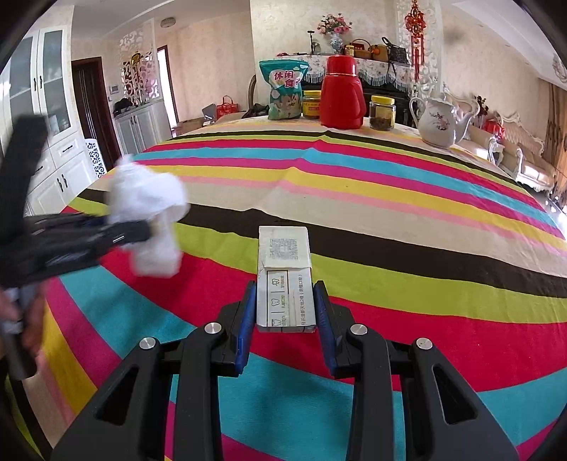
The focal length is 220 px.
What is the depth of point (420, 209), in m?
0.257
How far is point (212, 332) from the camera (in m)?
0.076
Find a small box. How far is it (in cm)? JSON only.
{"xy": [284, 301], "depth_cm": 11.1}
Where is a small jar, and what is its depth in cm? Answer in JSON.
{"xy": [382, 106], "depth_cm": 54.1}
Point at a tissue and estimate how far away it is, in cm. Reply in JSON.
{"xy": [140, 192], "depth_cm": 15.2}
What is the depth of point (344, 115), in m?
0.553
